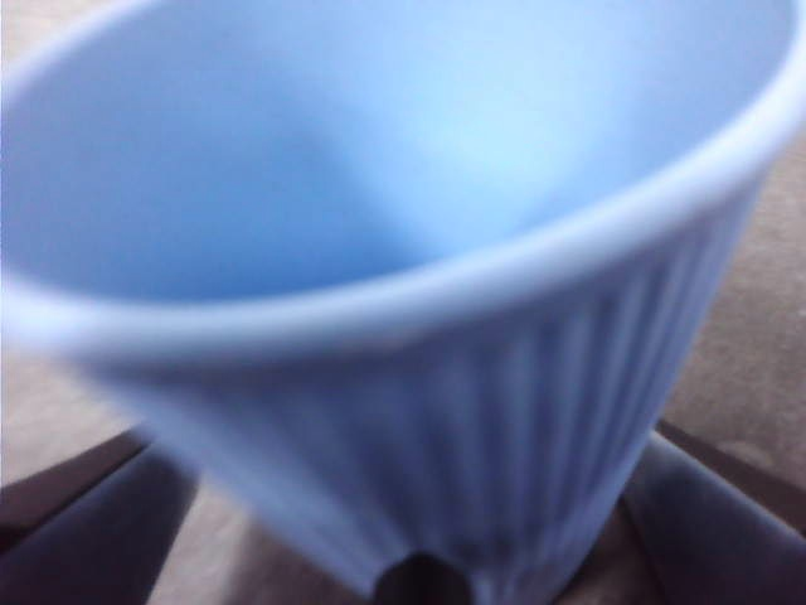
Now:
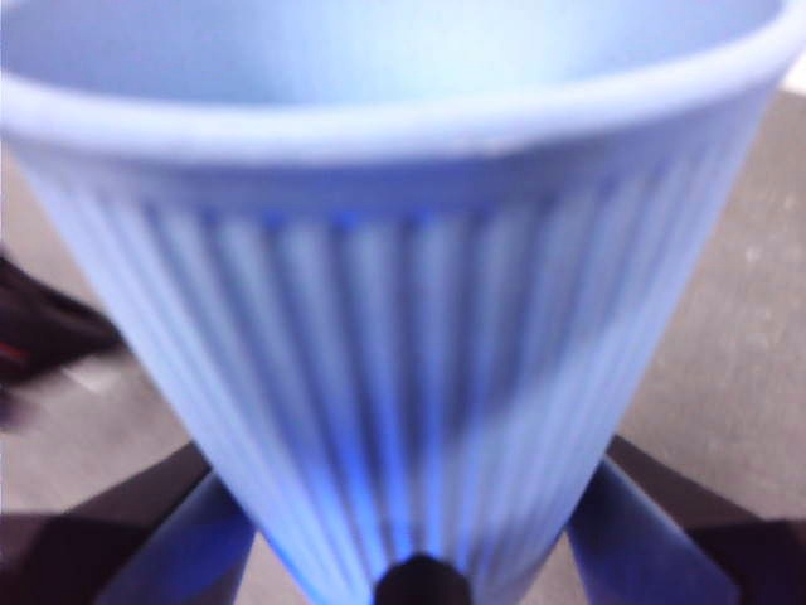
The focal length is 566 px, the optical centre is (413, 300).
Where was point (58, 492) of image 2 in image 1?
out of view
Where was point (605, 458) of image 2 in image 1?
on the gripper
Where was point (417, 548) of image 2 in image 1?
moved
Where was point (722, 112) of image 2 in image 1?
moved
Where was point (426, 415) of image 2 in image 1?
moved
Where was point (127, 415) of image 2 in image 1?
out of view
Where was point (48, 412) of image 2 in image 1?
out of view
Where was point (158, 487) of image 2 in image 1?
on the gripper
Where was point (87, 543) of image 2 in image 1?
on the gripper
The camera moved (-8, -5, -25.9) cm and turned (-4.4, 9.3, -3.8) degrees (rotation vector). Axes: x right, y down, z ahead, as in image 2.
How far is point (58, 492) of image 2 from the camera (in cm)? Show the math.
Match in image 1: out of view, so can't triangulate
Depth by eye ≈ 37.5 cm
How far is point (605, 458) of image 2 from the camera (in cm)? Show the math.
Match in image 1: it moves with the camera, so can't triangulate
Depth by eye ≈ 8.8 cm
